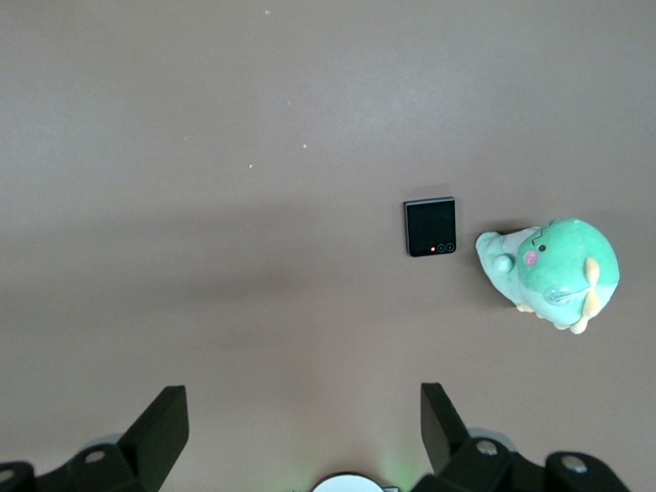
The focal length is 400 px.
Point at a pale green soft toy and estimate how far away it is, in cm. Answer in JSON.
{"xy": [557, 269], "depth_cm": 43.3}
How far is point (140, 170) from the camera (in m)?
0.569
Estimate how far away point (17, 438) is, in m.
0.677
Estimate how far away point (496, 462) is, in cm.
9.8
